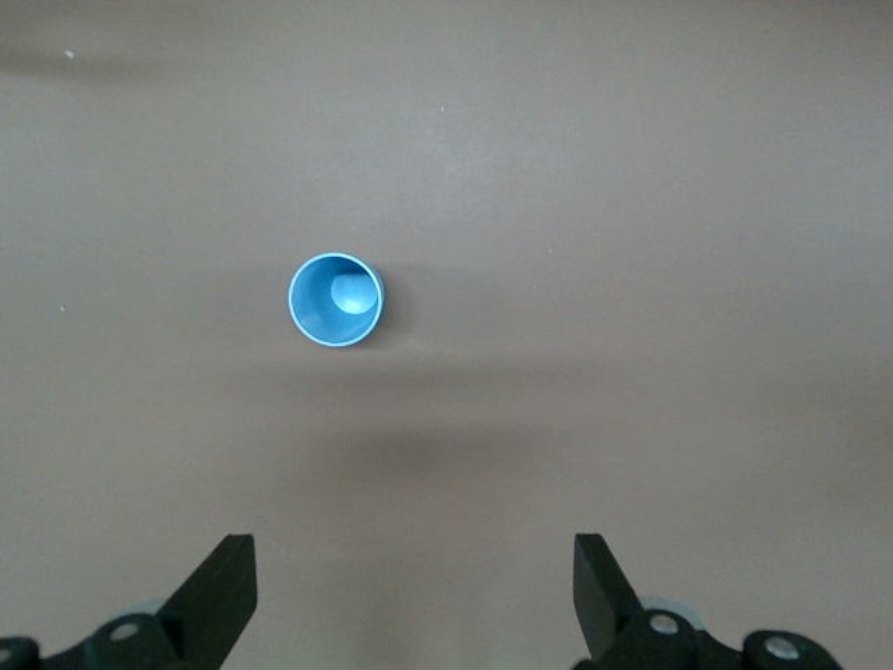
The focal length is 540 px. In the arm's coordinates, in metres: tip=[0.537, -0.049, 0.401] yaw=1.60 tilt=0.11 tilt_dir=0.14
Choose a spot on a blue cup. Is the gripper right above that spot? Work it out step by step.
Blue cup: pixel (335, 299)
Going straight down, the gripper lands at: (436, 324)
Offset right in the image ≈ -0.103 m
Offset up in the image ≈ 0.029 m
Image right, in the arm's axes = (cos(yaw), sin(yaw)) = (cos(1.60), sin(1.60)) = (-0.029, 1.000)
Image up, in the arm's axes = (-sin(yaw), cos(yaw)) = (-1.000, -0.029)
Move = offset right × image right + offset up × image up = -0.103 × (-0.029, 1.000) + 0.029 × (-1.000, -0.029) = (-0.026, -0.104) m
Target = tip + move = (0.537, -0.049) + (-0.026, -0.104) = (0.511, -0.153) m
Length of the move = √((-0.026)² + (-0.104)²) = 0.107 m
Lined up (within 0.02 m)? 0.107 ≥ 0.02, so no
